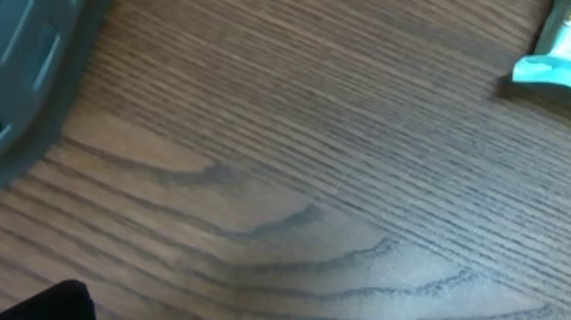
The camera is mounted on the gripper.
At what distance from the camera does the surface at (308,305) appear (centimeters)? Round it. 20
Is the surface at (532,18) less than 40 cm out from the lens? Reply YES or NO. YES
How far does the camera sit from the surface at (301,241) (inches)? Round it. 8
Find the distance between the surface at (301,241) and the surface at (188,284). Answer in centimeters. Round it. 4
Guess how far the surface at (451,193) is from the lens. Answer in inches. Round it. 8
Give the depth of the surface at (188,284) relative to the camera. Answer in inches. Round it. 8
